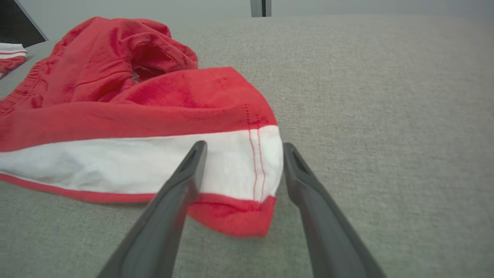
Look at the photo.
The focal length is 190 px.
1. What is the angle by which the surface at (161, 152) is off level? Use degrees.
roughly 22°
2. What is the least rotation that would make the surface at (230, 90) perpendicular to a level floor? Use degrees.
roughly 81°
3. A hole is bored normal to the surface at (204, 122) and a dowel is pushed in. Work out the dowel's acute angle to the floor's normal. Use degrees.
roughly 48°
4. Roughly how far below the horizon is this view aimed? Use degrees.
roughly 51°
